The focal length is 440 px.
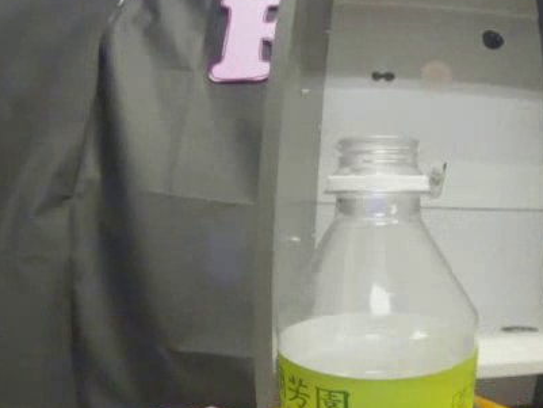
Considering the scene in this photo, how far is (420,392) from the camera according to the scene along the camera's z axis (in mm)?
96

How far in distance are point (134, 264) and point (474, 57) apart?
36.74 inches

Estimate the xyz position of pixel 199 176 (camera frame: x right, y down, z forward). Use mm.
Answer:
(-185, -76, 1095)

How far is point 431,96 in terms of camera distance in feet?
2.058

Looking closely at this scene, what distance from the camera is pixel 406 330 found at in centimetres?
10.3

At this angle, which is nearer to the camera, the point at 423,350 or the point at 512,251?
the point at 423,350

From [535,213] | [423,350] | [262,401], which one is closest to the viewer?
[423,350]

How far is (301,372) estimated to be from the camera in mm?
108

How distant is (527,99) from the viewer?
0.597 meters

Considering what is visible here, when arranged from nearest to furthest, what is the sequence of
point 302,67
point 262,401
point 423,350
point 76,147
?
point 423,350, point 262,401, point 302,67, point 76,147

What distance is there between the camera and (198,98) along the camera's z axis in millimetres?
1166

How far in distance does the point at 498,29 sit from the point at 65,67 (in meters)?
1.106

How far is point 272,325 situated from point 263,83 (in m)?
0.940

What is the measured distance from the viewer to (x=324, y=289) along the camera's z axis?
4.59 inches

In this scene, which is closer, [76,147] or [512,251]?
[512,251]

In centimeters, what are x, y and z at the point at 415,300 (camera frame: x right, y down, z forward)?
(3.7, 3.0, 10.8)

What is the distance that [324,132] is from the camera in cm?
64.7

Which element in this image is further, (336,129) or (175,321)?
(175,321)

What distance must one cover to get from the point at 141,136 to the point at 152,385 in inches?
29.26

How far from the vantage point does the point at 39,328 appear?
0.944 m

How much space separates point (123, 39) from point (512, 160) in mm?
1182

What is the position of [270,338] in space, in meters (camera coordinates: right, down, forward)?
(-0.005, 0.128, 0.351)

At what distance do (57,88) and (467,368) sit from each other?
123.5 centimetres
